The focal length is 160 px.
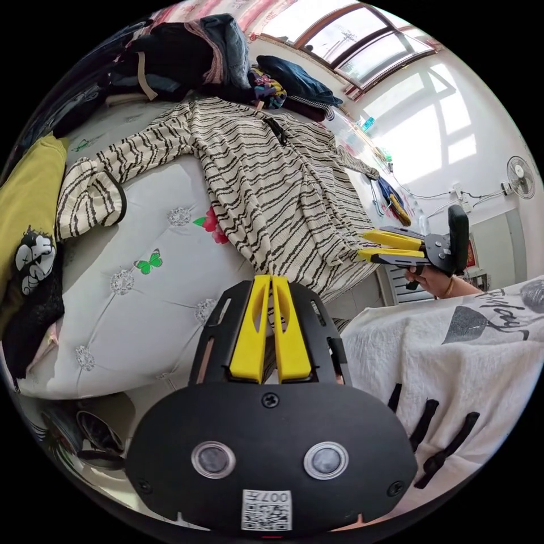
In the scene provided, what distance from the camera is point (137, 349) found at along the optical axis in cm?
14.3

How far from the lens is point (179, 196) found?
0.212 metres

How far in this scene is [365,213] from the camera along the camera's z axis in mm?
474

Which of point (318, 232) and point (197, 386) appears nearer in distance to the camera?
point (197, 386)

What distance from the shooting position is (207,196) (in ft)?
0.768

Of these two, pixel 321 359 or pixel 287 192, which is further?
pixel 287 192

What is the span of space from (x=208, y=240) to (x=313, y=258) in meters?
0.188

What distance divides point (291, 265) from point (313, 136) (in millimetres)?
507

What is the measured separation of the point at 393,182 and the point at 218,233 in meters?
1.695

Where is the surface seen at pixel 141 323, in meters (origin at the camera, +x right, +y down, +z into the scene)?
(-0.163, 0.058, 0.153)

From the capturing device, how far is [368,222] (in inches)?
18.25

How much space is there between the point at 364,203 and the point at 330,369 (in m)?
0.638

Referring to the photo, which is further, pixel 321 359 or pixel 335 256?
pixel 335 256

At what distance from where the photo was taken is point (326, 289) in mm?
299

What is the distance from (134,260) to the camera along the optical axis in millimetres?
164

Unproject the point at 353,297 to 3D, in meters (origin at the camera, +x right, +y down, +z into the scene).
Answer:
(0.854, 0.223, 1.575)

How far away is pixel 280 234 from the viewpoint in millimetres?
274

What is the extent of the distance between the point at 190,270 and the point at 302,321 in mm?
175

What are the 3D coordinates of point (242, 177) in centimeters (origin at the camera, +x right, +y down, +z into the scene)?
(-5.5, -17.9, 25.3)

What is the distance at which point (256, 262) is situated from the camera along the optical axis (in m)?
0.224

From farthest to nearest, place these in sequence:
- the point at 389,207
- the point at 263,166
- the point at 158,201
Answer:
the point at 389,207 > the point at 263,166 > the point at 158,201

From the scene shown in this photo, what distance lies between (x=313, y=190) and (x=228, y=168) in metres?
0.195

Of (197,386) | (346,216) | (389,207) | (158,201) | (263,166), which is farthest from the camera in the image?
(389,207)
